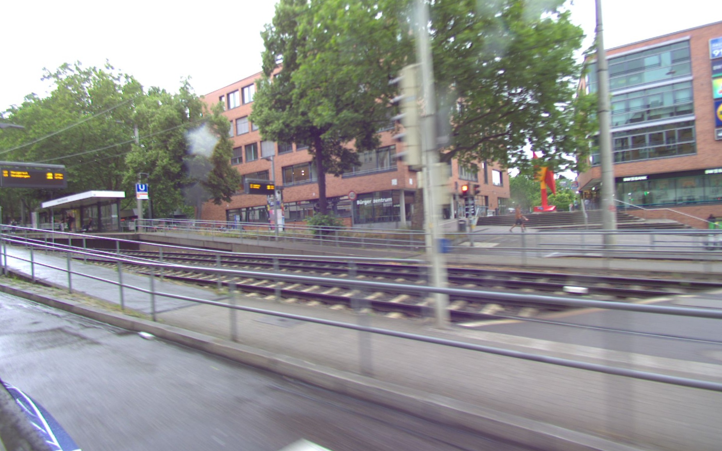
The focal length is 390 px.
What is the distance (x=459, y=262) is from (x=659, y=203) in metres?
32.9

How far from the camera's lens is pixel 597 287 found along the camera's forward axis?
8.08 m

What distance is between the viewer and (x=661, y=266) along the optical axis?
33.8ft

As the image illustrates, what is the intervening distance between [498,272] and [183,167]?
2883 cm

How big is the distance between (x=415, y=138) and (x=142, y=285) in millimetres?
7641

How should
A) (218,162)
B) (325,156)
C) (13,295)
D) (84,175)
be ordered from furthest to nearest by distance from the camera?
(84,175), (218,162), (325,156), (13,295)

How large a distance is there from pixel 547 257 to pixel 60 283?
1456cm

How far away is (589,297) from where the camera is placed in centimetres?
761

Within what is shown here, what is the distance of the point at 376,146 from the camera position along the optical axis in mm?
24611

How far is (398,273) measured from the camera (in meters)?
12.1

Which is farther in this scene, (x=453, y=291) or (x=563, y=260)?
(x=563, y=260)

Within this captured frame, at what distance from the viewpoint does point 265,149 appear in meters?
42.7

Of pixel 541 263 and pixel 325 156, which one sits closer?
pixel 541 263

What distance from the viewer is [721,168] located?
3292 centimetres

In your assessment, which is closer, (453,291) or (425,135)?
(425,135)

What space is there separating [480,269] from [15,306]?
11.4 meters

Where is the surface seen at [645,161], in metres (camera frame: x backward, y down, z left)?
(-34.34, -5.35, -24.57)

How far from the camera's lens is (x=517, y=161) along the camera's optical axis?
79.9ft

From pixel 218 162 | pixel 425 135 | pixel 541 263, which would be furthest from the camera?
pixel 218 162

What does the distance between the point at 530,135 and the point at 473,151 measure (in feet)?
23.0

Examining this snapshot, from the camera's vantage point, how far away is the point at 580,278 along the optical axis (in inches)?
381

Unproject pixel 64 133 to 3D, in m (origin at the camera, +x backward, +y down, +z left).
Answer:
(-34.85, -8.22, 27.15)

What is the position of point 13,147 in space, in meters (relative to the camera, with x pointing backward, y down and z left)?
(-36.16, -7.18, 33.11)
